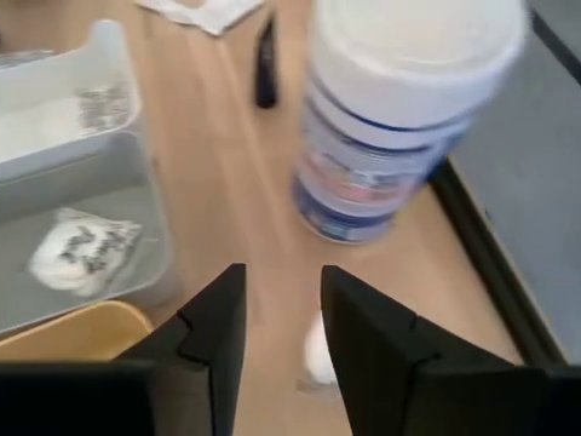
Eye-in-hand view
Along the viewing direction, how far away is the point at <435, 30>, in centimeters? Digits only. 19.2
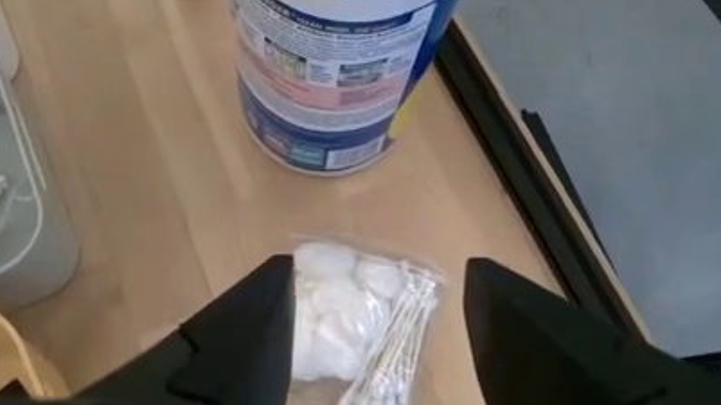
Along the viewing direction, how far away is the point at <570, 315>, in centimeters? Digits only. 8.3
